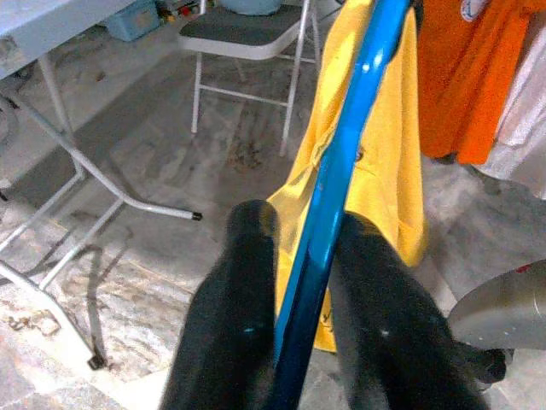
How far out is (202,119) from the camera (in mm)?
1385

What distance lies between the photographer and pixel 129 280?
961 mm

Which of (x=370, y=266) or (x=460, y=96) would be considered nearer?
(x=370, y=266)

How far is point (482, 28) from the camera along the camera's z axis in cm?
78.3

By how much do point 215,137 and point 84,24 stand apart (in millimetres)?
798

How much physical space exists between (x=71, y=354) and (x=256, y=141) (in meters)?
0.87

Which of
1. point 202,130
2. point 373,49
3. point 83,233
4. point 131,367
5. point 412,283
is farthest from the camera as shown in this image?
point 202,130

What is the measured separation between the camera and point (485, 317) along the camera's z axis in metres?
0.40

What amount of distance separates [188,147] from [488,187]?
1046 millimetres

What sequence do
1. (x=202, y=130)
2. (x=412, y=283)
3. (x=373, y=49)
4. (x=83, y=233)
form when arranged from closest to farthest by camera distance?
(x=412, y=283), (x=373, y=49), (x=83, y=233), (x=202, y=130)

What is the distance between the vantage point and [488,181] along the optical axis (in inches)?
44.55

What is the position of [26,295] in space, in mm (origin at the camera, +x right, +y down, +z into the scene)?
(-695, 257, 952)

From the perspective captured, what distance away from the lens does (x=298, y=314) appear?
0.08 metres

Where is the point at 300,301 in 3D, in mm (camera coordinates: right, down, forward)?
(6, 24, 84)

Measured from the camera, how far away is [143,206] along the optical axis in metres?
1.01

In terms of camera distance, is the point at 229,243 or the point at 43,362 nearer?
the point at 229,243

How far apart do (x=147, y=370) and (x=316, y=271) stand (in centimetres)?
88.8

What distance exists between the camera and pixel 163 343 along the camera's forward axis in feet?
2.80

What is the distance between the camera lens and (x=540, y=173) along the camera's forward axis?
0.91 meters

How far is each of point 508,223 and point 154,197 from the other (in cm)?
110.9

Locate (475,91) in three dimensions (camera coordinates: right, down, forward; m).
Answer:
(0.524, -0.291, 0.889)

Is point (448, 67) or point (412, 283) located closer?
point (412, 283)

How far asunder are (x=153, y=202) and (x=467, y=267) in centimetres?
96.6
